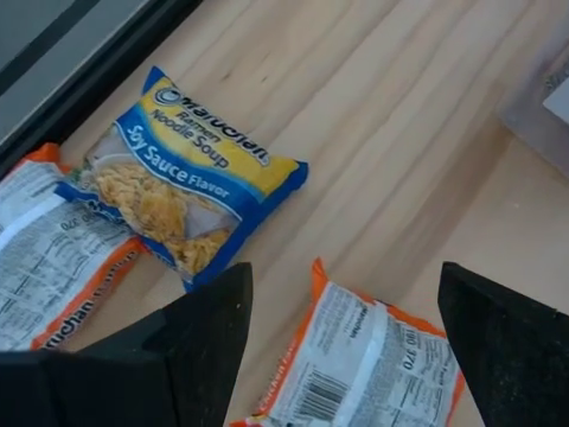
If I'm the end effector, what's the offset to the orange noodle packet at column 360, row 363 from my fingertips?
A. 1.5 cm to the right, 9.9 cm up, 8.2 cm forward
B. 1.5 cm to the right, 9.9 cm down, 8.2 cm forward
B.
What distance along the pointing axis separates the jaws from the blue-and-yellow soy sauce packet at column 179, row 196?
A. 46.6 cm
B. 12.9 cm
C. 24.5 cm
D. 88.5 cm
B.
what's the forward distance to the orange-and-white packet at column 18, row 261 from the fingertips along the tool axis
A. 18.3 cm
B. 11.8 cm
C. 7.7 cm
B.
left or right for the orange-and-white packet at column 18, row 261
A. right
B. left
B.
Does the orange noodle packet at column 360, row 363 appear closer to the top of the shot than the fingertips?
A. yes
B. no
B.
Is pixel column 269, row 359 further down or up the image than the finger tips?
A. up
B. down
B.
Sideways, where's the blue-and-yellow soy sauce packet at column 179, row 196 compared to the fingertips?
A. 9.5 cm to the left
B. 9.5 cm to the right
A.
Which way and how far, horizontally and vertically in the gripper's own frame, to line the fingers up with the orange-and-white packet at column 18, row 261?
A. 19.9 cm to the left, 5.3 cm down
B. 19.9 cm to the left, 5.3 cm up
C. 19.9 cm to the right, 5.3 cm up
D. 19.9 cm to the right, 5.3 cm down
A.
